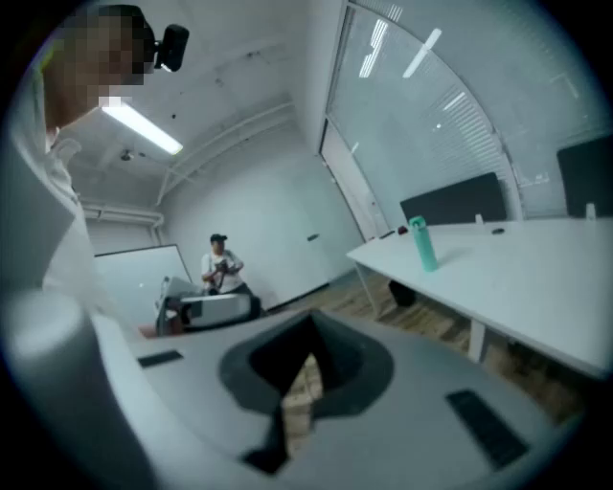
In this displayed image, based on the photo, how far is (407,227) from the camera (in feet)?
3.936

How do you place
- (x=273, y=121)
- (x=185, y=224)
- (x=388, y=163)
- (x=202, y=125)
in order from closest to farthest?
1. (x=388, y=163)
2. (x=202, y=125)
3. (x=273, y=121)
4. (x=185, y=224)

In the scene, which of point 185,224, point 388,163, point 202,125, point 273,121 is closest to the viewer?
point 388,163

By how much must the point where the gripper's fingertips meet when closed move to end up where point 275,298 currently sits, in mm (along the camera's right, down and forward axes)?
(-695, 1094, 2646)

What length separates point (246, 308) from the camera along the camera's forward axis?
130 mm

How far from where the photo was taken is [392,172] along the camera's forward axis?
3.548 ft

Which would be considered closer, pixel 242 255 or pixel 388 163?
pixel 388 163

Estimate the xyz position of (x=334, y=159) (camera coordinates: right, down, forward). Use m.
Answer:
(0.407, -1.362, 2.180)

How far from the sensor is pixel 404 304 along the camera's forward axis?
130.2cm

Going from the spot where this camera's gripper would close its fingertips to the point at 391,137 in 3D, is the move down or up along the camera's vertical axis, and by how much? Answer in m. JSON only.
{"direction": "up", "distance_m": 0.856}

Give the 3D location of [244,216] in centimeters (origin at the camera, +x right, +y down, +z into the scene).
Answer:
(-130.8, -49.4, 271.2)

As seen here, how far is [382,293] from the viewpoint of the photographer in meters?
1.731

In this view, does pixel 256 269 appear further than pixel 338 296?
Yes

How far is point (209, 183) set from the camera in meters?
2.689

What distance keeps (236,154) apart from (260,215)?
1.541m

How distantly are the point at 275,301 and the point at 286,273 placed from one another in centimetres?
66.2

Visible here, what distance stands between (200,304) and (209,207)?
3394 millimetres

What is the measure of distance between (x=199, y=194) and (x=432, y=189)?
3.894m

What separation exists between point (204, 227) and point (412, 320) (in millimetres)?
3781

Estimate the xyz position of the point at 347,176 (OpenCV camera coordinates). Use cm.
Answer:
(65.7, -115.2, 238.4)

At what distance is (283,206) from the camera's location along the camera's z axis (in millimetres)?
2704

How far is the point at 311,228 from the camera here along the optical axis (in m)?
2.722

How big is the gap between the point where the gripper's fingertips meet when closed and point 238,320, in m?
0.073

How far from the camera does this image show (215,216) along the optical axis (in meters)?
2.710

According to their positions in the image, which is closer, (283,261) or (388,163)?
(388,163)

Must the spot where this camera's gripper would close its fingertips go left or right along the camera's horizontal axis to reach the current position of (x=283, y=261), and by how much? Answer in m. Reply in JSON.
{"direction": "left", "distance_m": 0.516}

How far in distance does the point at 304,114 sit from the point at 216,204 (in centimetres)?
245.3
